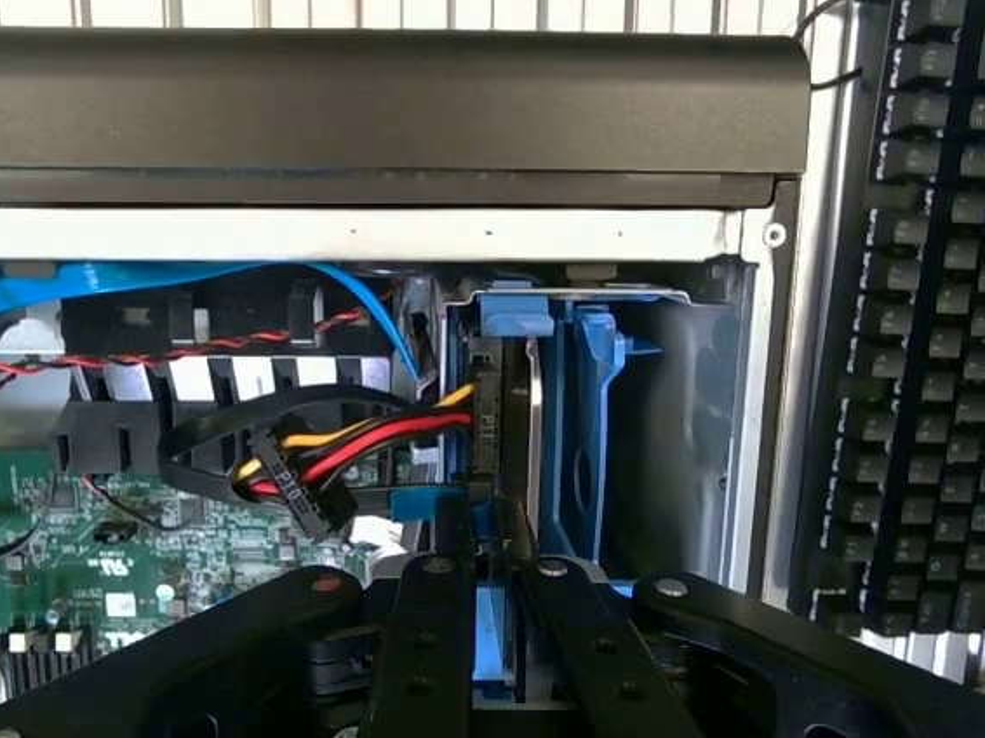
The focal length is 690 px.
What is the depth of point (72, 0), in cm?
29.9
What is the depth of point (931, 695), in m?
0.075
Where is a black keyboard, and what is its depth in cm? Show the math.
Pixel: (890, 559)
Edge pixels: (887, 21), (887, 634)
Apparent span = 634 - 21 = 613 px
Actual span ≈ 27.7 cm
Depth = focal length × actual span / apparent span = 690 × 27.7 / 613 = 31.2 cm
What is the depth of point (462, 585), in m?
0.099
